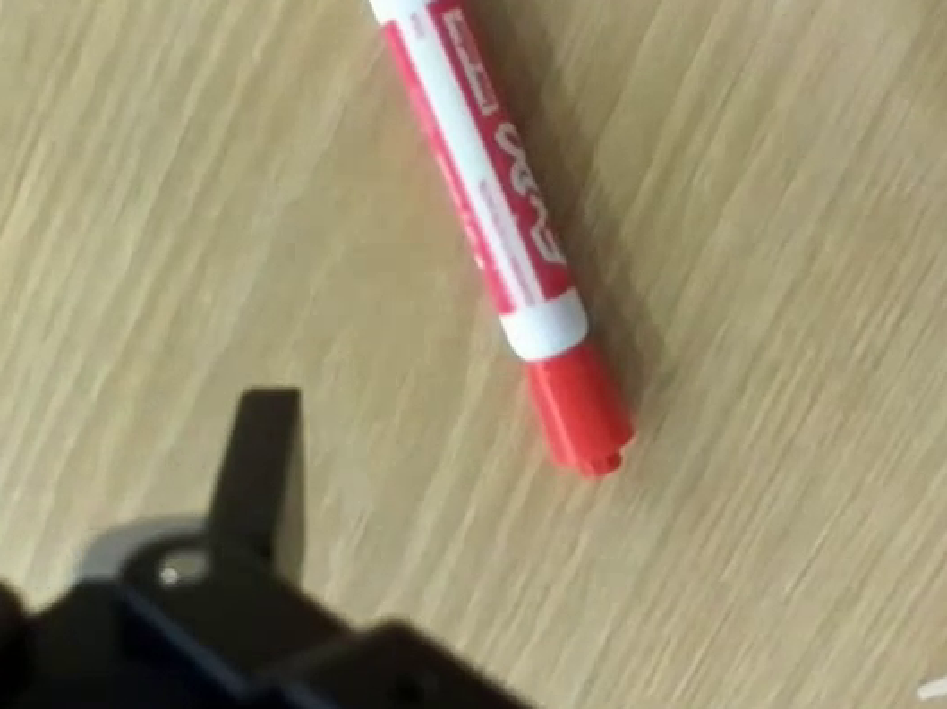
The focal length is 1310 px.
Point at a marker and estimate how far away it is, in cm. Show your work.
Position in the image: (486, 163)
Edge pixels: (456, 213), (536, 180)
Apparent size = √((536 − 456)² + (213 − 180)²) = 87 px
Real size ≈ 1.7 cm
Distance from the camera = focal length × real size / apparent size = 1310 × 1.7 / 87 = 25.6 cm
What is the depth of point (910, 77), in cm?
26.0
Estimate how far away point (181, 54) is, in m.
0.290
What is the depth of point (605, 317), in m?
0.282
